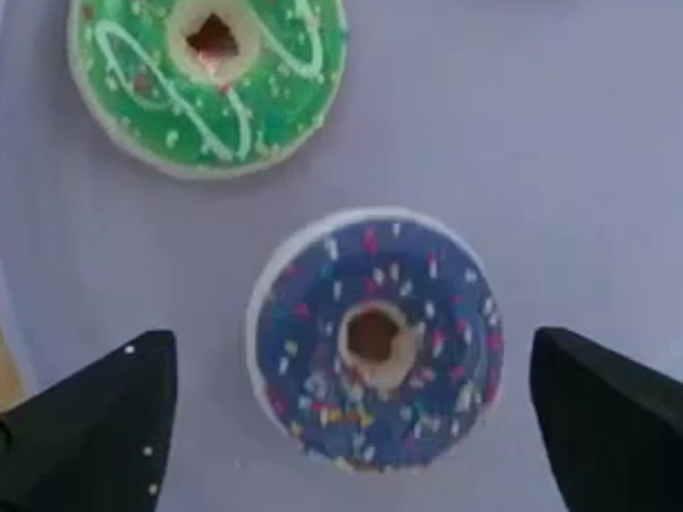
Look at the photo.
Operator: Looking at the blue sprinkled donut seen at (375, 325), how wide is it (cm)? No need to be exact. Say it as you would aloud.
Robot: Five centimetres.
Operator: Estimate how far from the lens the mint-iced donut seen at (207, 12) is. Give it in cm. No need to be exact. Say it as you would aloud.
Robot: Thirteen centimetres.
